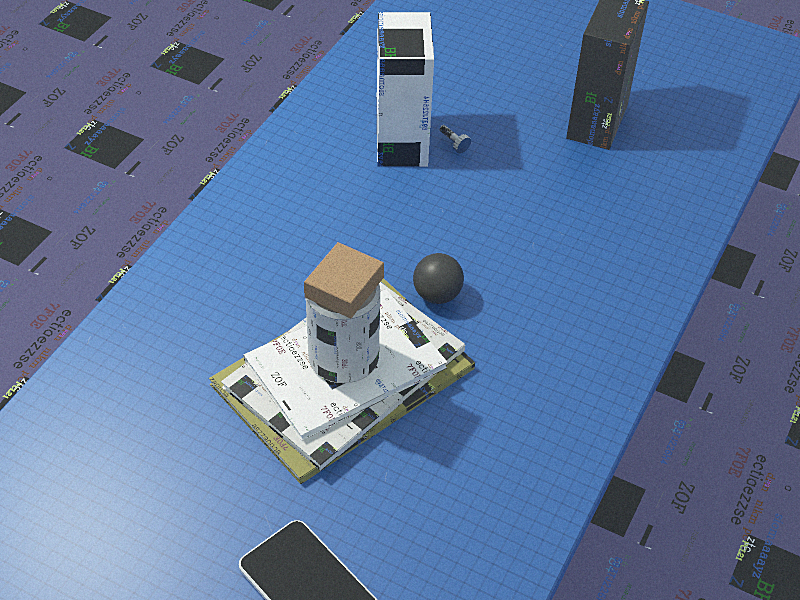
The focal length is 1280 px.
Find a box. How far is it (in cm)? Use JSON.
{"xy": [344, 280], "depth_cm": 123.0}
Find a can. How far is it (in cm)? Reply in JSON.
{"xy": [344, 340], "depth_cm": 125.9}
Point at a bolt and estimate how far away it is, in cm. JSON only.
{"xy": [458, 140], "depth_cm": 158.3}
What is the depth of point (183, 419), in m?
1.321
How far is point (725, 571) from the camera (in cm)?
212.6
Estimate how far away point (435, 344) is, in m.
1.367
